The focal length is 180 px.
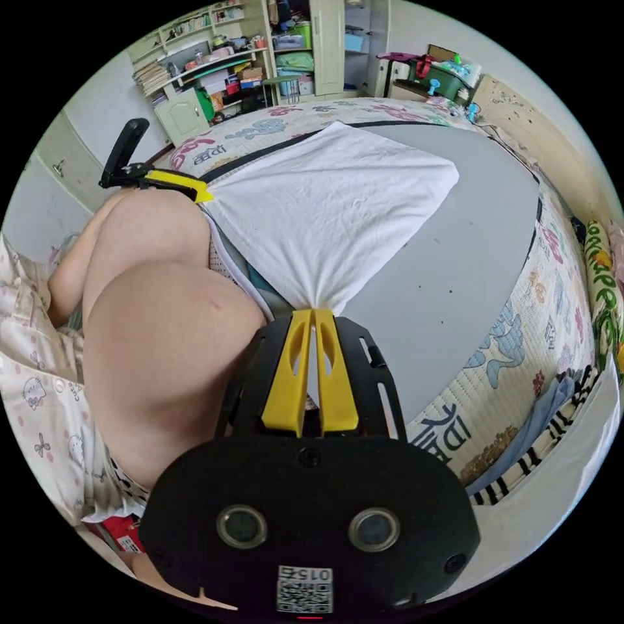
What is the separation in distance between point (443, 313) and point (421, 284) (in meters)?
0.060

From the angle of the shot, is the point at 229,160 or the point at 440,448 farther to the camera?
the point at 229,160

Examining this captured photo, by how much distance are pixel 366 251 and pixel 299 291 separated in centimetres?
12.6

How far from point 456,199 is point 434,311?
1.081ft

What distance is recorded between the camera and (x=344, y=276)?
275 mm

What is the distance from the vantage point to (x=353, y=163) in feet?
1.133

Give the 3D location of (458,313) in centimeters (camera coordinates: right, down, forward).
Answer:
(24.8, -0.4, 24.4)

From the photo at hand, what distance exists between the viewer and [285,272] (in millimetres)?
286

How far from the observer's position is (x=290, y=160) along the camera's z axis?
0.367m

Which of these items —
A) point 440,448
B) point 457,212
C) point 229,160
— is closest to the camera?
point 440,448

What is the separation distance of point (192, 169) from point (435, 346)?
0.821m

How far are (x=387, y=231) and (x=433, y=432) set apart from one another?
33.6cm

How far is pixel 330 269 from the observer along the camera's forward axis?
0.282m

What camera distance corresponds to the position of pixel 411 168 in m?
0.315

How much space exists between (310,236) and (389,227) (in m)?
0.141

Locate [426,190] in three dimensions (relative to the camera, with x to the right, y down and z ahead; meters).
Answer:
(0.265, -0.282, 0.304)

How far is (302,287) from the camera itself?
0.278m

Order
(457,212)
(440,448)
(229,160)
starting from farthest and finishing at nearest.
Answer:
(229,160)
(457,212)
(440,448)

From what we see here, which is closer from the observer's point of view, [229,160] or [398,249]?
[398,249]

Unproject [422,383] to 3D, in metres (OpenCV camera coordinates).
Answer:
(0.168, 0.099, 0.232)

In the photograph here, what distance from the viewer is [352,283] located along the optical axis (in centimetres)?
27.1

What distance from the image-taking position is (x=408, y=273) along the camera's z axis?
270 millimetres
